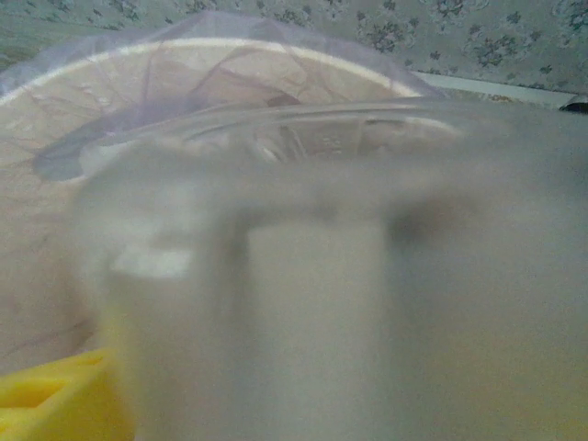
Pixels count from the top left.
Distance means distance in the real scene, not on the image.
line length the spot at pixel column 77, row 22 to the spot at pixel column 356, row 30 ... 16.6 in
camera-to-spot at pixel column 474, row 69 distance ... 16.2 in
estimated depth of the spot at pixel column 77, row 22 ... 20.9 in
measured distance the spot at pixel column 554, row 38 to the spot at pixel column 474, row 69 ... 3.2 in
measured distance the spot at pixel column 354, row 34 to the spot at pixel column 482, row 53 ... 5.6 in
